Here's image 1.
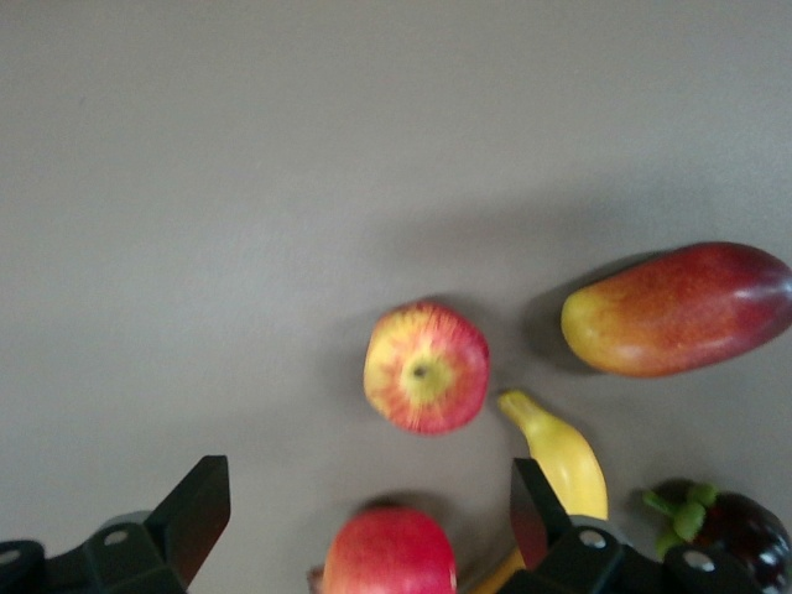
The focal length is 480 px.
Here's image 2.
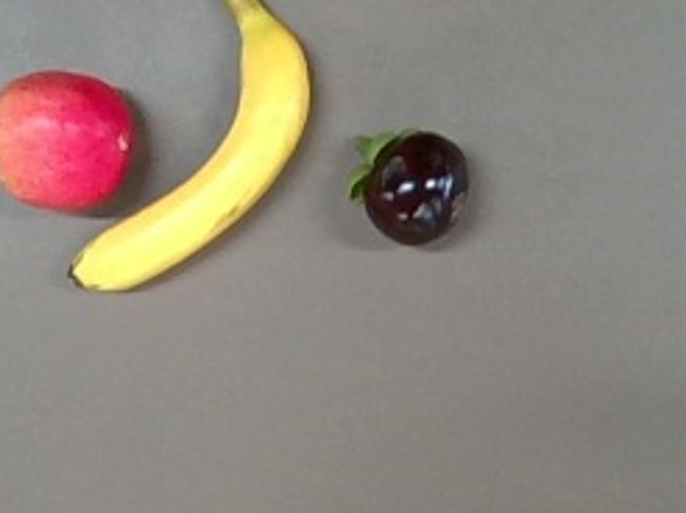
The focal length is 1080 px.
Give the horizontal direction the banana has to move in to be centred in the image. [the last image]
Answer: Right.
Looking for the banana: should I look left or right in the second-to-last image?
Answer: Right.
